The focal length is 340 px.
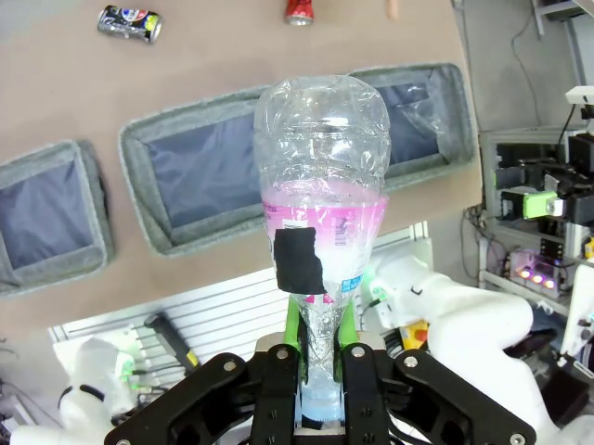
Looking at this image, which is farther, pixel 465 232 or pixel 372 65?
pixel 465 232

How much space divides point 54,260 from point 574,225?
6.152ft

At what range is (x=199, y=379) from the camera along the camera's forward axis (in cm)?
9.3

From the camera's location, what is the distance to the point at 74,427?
1.463 ft

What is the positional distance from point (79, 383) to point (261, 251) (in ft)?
1.582

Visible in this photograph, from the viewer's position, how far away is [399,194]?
689 millimetres

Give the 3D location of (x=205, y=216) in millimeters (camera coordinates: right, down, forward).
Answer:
(-168, -19, 580)

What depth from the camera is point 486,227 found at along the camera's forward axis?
1807mm

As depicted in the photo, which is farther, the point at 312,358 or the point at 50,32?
the point at 50,32

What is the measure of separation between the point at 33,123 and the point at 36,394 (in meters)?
1.778

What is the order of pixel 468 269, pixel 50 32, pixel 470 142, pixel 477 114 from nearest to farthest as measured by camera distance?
pixel 50 32 < pixel 470 142 < pixel 477 114 < pixel 468 269

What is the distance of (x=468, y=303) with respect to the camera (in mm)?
601

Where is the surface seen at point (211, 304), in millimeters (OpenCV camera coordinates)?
(-213, 184, 769)

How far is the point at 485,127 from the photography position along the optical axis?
181.1 cm

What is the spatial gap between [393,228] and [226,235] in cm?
35.7

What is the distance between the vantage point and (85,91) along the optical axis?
0.475 metres

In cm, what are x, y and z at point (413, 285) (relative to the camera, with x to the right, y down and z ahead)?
(25.8, 13.3, 73.6)

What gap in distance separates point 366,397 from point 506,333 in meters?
0.581

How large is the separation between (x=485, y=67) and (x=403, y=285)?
1.769m

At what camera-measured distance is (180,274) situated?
593 millimetres

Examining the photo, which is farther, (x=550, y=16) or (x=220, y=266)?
(x=550, y=16)

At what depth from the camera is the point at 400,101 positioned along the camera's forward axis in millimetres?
642

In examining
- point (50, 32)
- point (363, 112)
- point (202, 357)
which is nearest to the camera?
point (363, 112)
